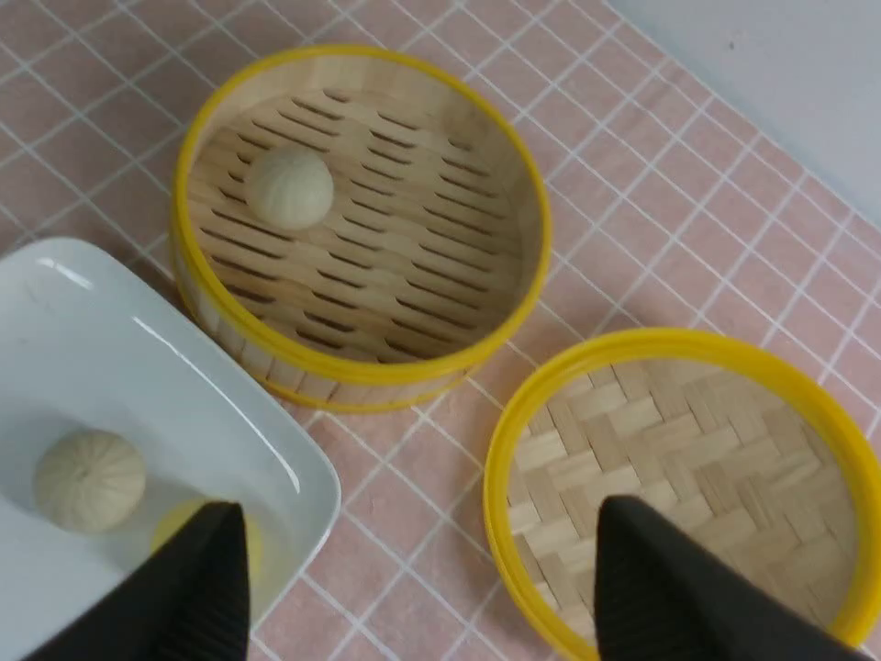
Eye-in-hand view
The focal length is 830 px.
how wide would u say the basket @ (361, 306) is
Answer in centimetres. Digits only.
21.6
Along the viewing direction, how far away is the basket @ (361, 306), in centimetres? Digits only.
49.4
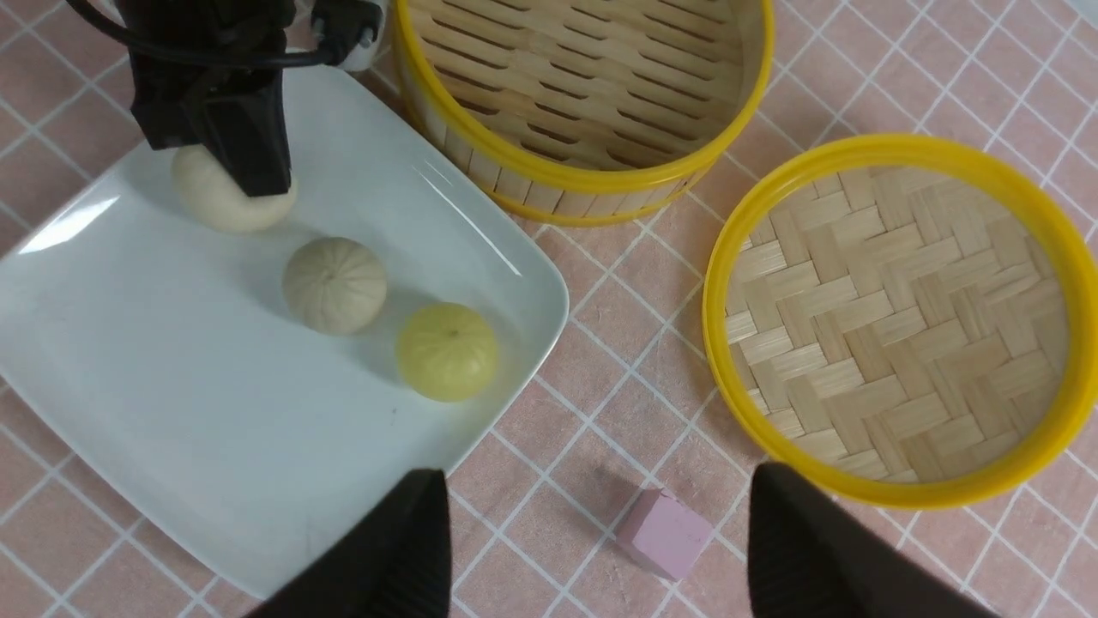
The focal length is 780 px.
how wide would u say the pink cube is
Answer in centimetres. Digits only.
4.3
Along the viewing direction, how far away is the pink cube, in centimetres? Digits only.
41.5
